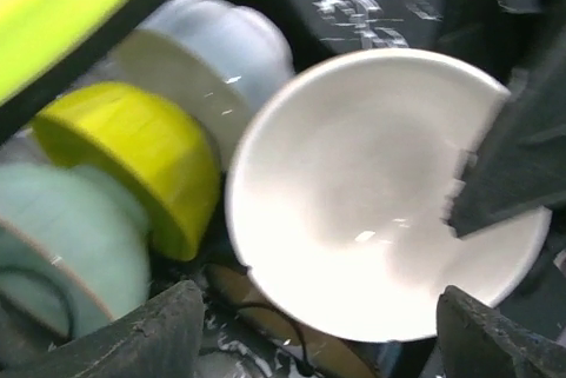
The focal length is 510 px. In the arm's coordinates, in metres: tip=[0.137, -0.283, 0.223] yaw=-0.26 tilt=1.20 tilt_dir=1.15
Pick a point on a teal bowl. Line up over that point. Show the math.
Teal bowl: at (42, 221)
Going straight down, the gripper lands at: (201, 344)
Gap right in the picture: about -0.087 m
Gap up in the picture: about 0.039 m
Picture right, in the arm's axes = (cos(yaw), sin(yaw)) = (cos(-0.26), sin(-0.26)) = (0.966, -0.257)
Picture up, in the arm's axes = (-sin(yaw), cos(yaw)) = (0.257, 0.966)
Move = gap right * picture right + gap up * picture up = -0.087 * (0.966, -0.257) + 0.039 * (0.257, 0.966) = (-0.074, 0.060) m
Target = tip + move = (0.137, -0.283) + (-0.074, 0.060) = (0.063, -0.223) m
Length of the move = sqrt((-0.074)^2 + 0.060^2) = 0.095 m
Already lined up (within 0.02 m)? 0.095 >= 0.02, so no
